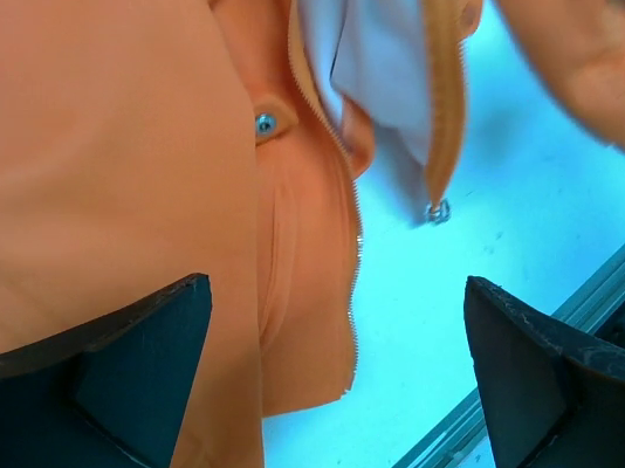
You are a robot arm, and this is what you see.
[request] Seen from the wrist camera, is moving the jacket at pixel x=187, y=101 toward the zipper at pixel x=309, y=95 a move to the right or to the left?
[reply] right
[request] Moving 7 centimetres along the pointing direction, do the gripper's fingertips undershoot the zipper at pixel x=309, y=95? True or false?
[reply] true
